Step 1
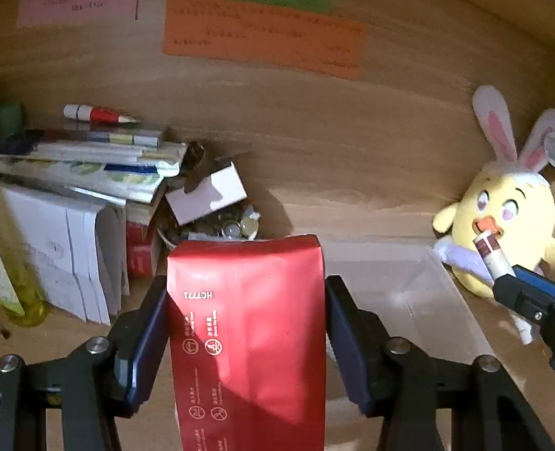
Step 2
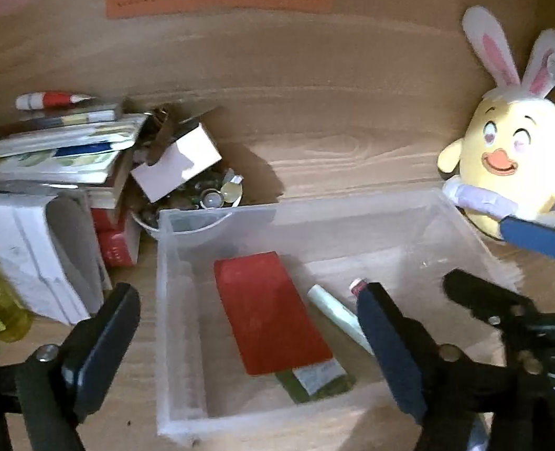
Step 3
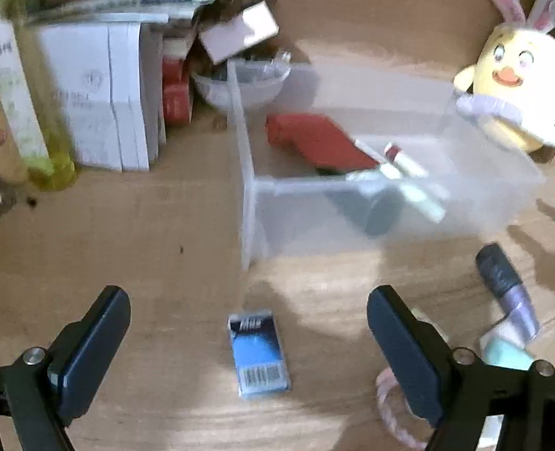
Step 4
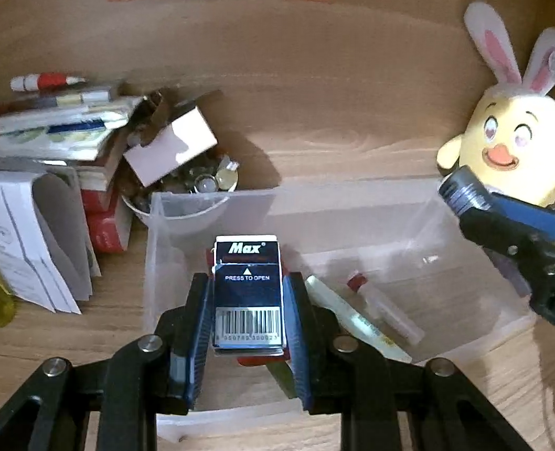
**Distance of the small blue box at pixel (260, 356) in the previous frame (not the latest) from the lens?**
Maybe 17 cm.

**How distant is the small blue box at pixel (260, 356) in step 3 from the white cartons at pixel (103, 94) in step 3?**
About 21 cm apart.

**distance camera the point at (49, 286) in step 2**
It's about 19 cm away.

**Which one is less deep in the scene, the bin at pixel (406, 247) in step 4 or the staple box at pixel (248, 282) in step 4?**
That would be the staple box.

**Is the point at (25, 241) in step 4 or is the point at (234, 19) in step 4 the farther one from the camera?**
Farther: the point at (234, 19) in step 4

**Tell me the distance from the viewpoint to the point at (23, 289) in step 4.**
Maybe 20 cm.

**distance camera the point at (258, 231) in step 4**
The camera is 27 cm from the point at (258, 231) in step 4.

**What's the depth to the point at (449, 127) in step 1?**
Close to 37 cm.

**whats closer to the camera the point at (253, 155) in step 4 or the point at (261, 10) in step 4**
The point at (261, 10) in step 4, it seems.

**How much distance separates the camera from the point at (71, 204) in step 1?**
Maybe 19 cm.

